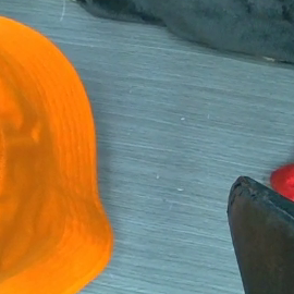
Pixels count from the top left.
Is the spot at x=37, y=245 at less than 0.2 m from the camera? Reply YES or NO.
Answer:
NO
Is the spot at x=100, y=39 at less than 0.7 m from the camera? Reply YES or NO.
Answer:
YES
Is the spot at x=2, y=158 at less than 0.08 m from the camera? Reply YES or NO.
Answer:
NO
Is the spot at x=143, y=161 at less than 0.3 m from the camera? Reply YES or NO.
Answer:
NO
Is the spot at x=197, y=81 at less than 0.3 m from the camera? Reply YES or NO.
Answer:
NO
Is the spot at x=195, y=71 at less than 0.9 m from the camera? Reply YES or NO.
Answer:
YES
